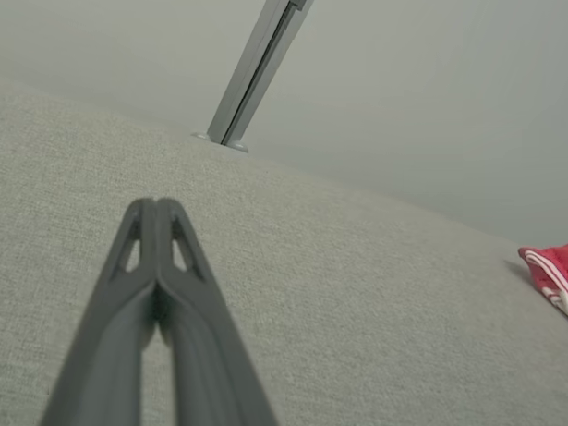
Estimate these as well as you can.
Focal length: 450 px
depth at pixel (537, 130)	89.8 centimetres
pixel (78, 368) or pixel (365, 148) nearer camera	pixel (78, 368)
pixel (405, 318)/pixel (305, 97) farther from lens	pixel (305, 97)
pixel (78, 368)–pixel (459, 166) distance	92.7 centimetres
foreground pick, pixel (522, 306) vs pixel (459, 166)	pixel (522, 306)
